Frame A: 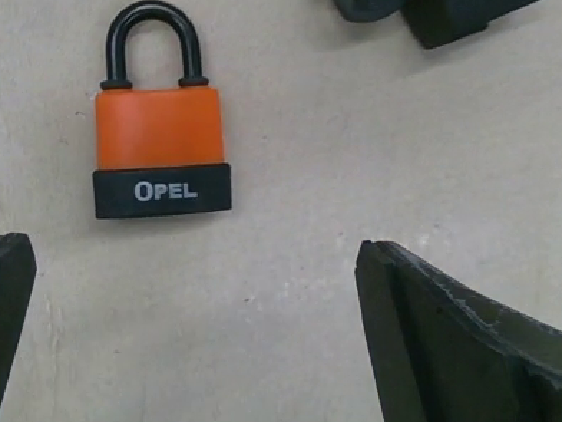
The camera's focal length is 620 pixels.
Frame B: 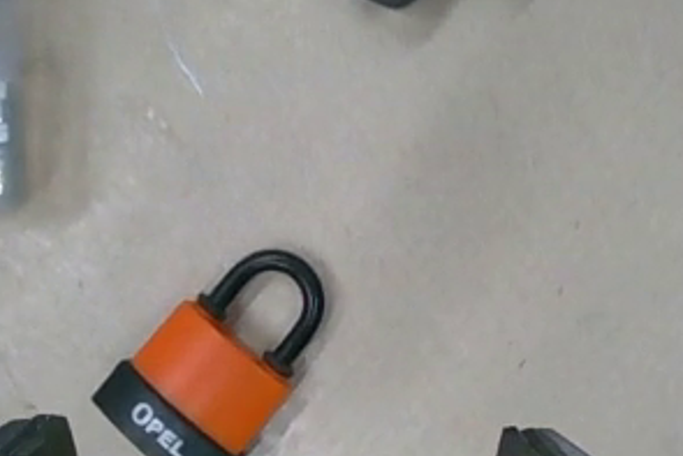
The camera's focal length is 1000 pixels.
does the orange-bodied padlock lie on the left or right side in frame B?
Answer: left
